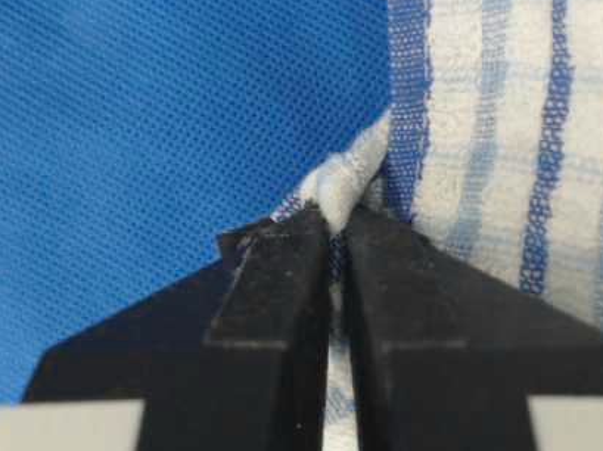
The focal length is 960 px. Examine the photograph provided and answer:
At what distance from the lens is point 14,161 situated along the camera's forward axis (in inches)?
6.81

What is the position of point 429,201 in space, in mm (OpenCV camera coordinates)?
(19, -4, 143)

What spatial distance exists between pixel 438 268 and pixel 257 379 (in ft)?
0.12

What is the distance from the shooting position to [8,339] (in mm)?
178

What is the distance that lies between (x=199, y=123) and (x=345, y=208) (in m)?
0.04

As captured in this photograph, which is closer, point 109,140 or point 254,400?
point 254,400

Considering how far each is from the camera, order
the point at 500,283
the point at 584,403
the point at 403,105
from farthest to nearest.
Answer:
1. the point at 403,105
2. the point at 500,283
3. the point at 584,403

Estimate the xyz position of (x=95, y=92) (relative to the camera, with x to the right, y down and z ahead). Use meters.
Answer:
(-0.036, -0.024, 0.169)

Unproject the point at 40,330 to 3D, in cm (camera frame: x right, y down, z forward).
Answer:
(-4.8, 1.9, 17.8)

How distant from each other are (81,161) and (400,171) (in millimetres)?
60

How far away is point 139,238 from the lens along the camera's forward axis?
0.566 feet

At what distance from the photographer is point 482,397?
0.08m

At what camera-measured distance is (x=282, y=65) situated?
16.4 centimetres

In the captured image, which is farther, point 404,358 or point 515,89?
point 515,89

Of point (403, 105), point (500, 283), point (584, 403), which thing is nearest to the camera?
point (584, 403)

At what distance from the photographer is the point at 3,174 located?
0.17 meters

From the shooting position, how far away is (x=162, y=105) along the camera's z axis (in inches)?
6.61

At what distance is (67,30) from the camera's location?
168 millimetres

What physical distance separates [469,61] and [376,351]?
0.06 metres

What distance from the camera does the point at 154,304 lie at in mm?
103

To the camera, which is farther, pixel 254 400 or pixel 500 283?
pixel 500 283

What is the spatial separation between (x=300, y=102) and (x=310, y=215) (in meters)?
0.03
